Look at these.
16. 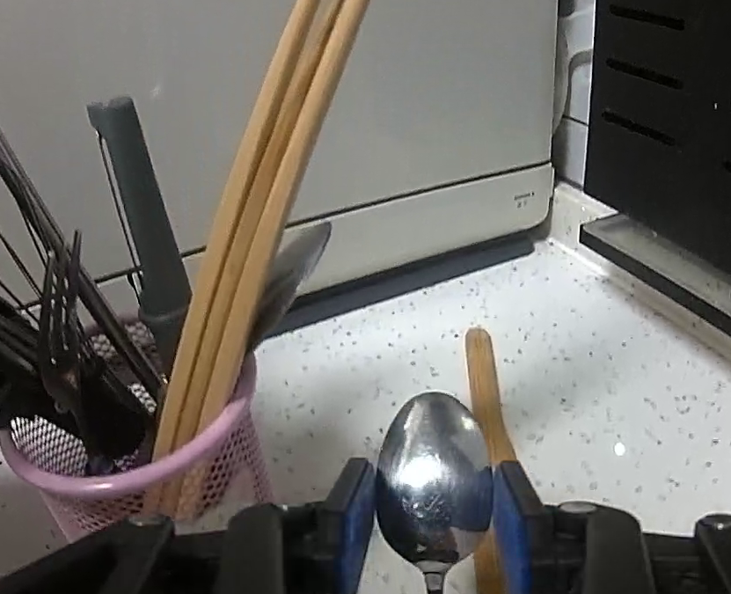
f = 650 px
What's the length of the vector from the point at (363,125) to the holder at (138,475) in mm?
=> Just about 249 mm.
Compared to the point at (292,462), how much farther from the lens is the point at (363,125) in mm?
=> Depth difference is 57 mm.
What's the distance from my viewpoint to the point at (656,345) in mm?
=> About 355 mm.
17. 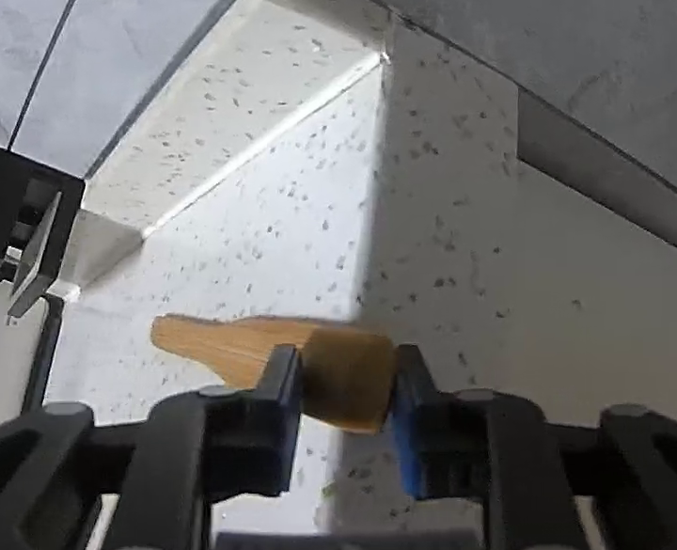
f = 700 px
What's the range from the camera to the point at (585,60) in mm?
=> It's roughly 265 mm from the lens.
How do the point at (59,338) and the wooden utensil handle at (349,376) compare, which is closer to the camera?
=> The wooden utensil handle at (349,376) is closer to the camera.
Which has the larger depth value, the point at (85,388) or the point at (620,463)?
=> The more distant is the point at (85,388).
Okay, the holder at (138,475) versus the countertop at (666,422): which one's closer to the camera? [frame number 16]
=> Should be the holder.
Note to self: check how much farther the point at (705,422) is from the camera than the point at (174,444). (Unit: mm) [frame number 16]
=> 99 mm more distance.
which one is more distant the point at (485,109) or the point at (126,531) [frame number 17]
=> The point at (485,109) is the farther one.
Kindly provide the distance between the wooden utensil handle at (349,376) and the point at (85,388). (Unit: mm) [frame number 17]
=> Somewhere around 327 mm.
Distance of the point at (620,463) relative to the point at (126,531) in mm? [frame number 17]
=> I'd say 58 mm.
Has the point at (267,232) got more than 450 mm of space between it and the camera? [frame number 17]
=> no
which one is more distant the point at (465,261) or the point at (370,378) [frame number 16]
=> The point at (465,261) is further.
